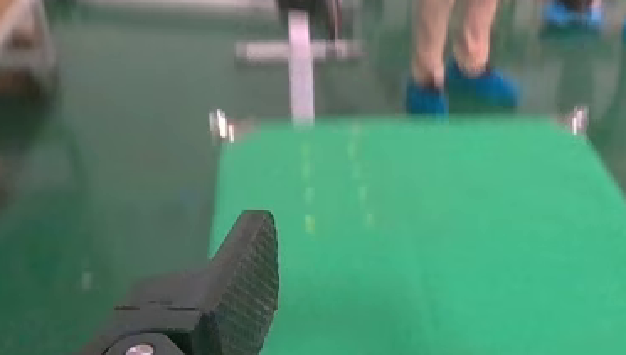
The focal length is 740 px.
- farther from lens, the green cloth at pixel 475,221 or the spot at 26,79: the spot at 26,79
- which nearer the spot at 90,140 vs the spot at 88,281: the spot at 88,281
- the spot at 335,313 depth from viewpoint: 3.0 ft
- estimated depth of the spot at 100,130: 8.1 ft
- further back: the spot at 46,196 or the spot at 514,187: the spot at 46,196
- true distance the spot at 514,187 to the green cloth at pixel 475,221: 0.3 ft
